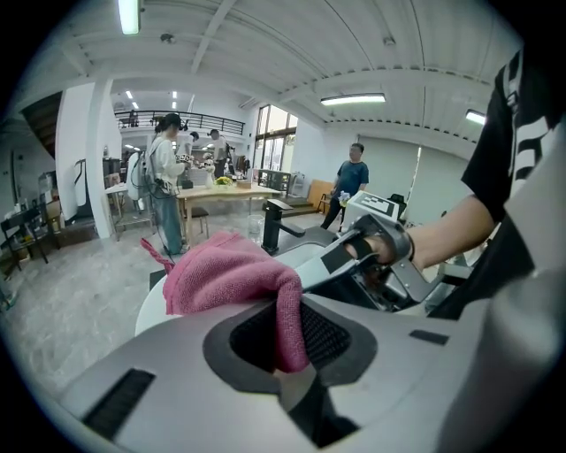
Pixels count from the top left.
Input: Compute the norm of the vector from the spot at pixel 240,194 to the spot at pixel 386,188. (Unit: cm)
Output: 365.7 cm
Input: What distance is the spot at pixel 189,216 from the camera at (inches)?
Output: 50.3 in
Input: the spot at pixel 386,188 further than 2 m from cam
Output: yep
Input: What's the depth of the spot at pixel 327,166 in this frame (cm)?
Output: 390.3 cm
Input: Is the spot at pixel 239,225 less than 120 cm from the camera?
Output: nope
